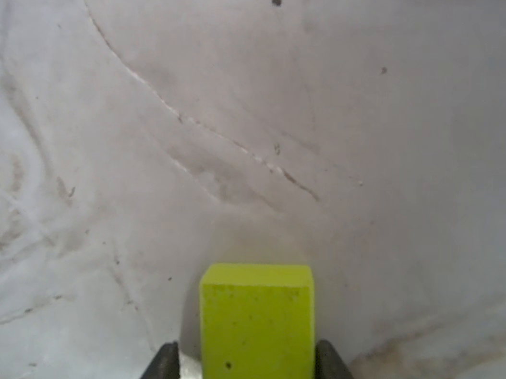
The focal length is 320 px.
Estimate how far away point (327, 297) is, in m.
0.095
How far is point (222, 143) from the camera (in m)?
0.096
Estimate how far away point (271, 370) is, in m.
0.081
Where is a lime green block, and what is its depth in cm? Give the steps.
Pixel: (255, 300)
Edges: (202, 366), (313, 364)
Span in the image = √((313 − 202)² + (366 − 364)²) = 111 px
True span ≈ 2.8 cm
Depth = focal length × true span ÷ span in the image = 320 × 2.8 ÷ 111 = 8.1 cm
